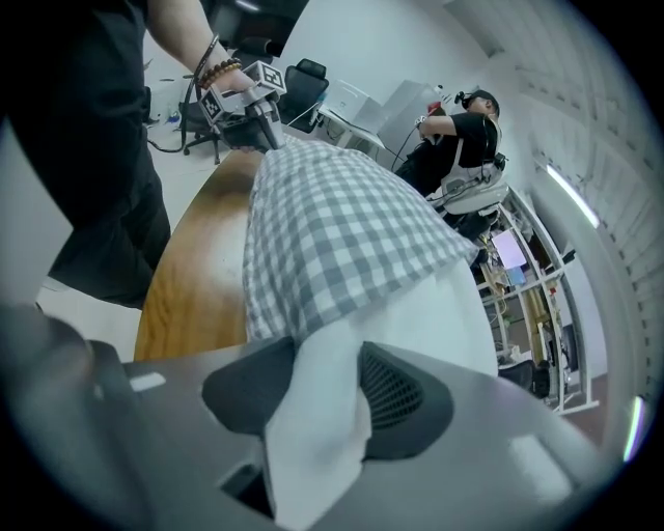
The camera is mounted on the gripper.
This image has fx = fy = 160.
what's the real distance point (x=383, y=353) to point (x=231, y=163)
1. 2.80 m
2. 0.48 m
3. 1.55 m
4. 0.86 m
2
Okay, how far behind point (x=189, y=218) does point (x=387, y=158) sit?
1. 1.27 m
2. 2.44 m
1
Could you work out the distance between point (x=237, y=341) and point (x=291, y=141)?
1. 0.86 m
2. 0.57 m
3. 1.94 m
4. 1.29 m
2
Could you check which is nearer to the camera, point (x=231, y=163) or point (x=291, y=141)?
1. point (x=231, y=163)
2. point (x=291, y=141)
1
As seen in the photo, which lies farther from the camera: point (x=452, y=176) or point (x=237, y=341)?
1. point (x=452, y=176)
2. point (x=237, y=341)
1
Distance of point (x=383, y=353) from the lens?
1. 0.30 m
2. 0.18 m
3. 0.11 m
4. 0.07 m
4
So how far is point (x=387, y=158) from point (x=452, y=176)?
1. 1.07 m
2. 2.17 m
1
